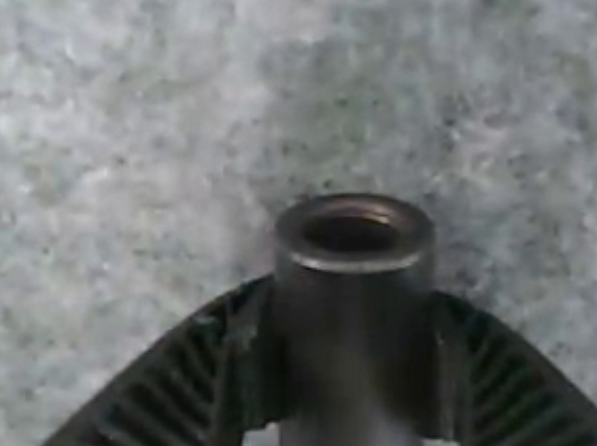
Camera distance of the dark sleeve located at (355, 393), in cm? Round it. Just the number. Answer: 11
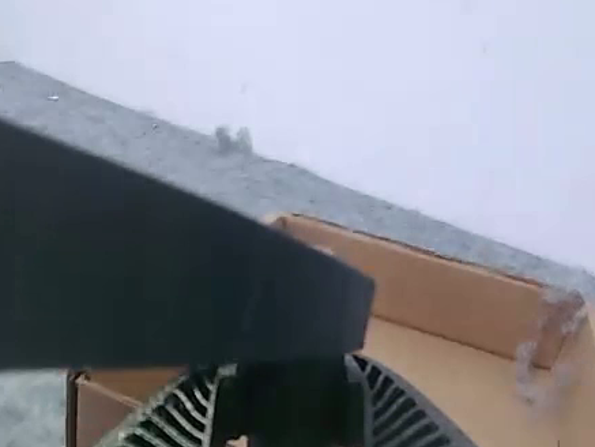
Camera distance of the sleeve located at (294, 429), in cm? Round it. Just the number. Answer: 11
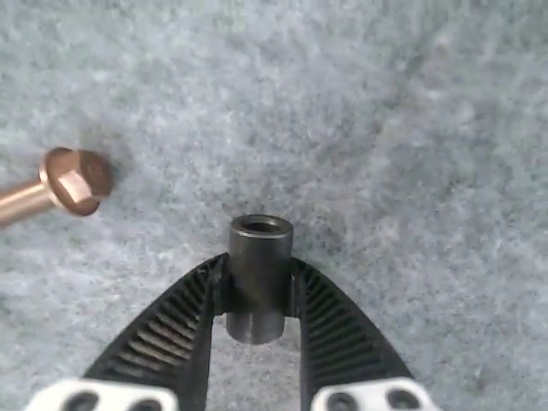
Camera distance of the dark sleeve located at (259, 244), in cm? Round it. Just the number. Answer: 11
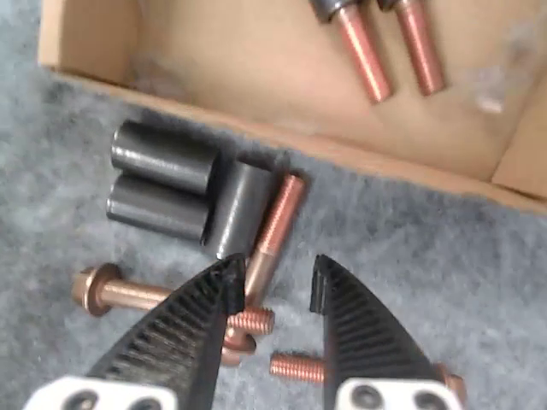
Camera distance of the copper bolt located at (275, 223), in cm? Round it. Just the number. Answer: 14
